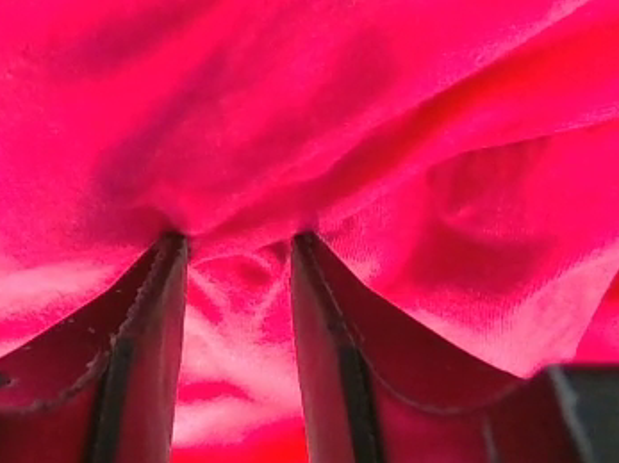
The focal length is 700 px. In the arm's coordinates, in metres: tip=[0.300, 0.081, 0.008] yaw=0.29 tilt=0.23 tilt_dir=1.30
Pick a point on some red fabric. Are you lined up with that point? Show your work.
Red fabric: at (453, 2)
Spot straight below the gripper: (232, 247)
Offset right in the image ~ 0.035 m
Offset up in the image ~ 0.058 m
Image right, in the arm's axes = (cos(yaw), sin(yaw)) = (cos(0.29), sin(0.29)) = (0.958, 0.286)
Image up, in the arm's axes = (-sin(yaw), cos(yaw)) = (-0.286, 0.958)
Move = offset right * image right + offset up * image up = 0.035 * (0.958, 0.286) + 0.058 * (-0.286, 0.958) = (0.017, 0.066) m
Goal = tip + move = (0.300, 0.081) + (0.017, 0.066) = (0.317, 0.147) m
Length of the move = sqrt(0.017**2 + 0.066**2) = 0.068 m
Lined up (within 0.02 m)? 0.068 >= 0.02, so no
